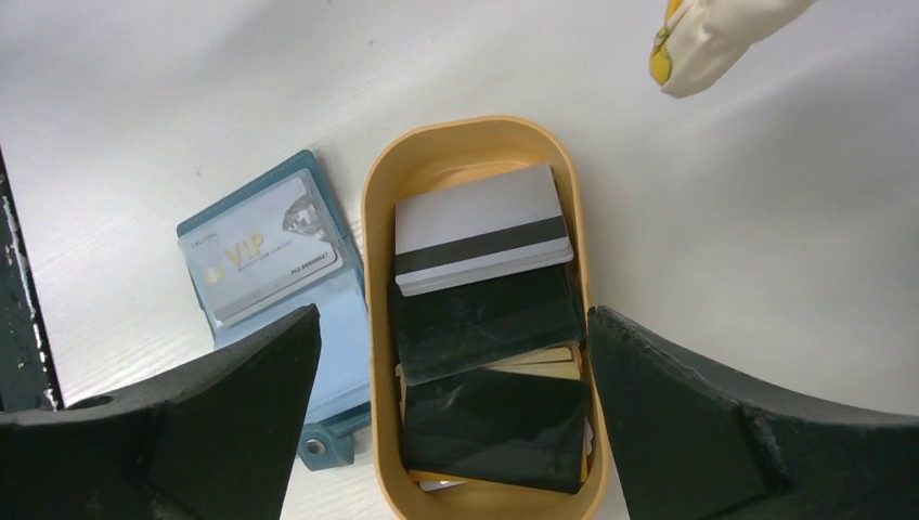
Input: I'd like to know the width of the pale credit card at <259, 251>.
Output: 2.4 inches
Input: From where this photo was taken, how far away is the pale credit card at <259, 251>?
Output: 10.7 inches
